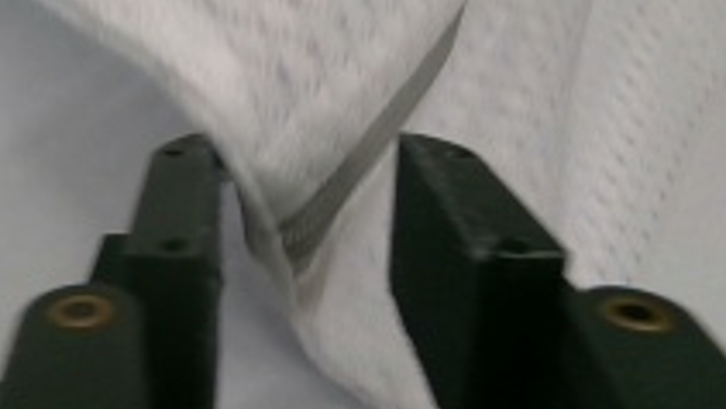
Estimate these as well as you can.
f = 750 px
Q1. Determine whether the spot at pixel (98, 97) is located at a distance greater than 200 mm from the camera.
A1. No.

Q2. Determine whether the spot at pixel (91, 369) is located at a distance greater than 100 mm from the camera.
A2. No.

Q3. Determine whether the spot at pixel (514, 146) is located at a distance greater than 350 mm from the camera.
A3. No.

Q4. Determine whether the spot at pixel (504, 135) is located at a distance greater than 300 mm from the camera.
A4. No.

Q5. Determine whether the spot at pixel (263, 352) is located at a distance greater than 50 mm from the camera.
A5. Yes.

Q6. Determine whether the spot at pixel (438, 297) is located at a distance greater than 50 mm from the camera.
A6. Yes.

